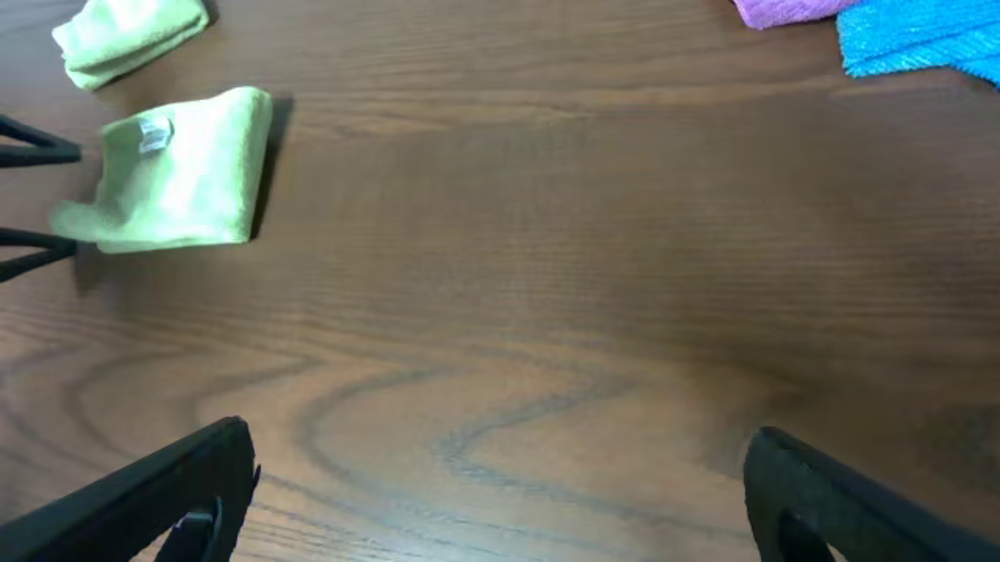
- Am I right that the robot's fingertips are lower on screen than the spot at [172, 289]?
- yes
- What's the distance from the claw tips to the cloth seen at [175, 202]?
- around 14.7 inches
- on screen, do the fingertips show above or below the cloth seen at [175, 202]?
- below
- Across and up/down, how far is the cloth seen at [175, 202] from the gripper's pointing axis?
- left 9.3 inches, down 1.2 inches
